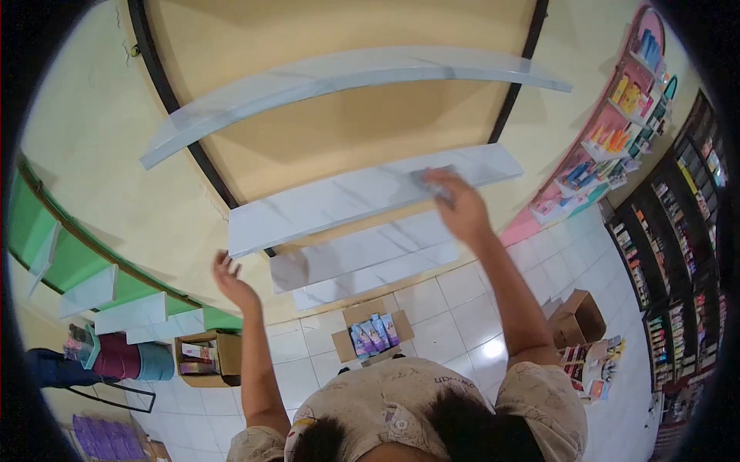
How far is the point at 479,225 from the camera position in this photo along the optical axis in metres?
0.341

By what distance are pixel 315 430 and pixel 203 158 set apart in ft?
1.357

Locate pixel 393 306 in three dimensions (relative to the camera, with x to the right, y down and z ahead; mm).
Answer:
(114, 361, 1227)

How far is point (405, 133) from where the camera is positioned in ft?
1.339

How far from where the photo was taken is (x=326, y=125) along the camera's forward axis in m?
0.349

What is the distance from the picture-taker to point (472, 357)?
1.204 m

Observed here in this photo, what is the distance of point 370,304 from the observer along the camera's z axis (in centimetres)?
119.2

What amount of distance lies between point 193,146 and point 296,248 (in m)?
0.388

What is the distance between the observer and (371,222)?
626 mm

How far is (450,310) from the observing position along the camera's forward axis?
4.506 ft

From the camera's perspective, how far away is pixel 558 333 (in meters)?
1.039

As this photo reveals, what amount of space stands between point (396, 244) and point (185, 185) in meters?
0.506

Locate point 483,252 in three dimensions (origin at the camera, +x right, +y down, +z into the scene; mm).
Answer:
(174, 21, 340)

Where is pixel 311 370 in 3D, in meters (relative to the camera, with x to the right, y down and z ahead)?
(-0.344, 0.755, 1.187)

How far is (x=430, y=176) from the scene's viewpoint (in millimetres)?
383
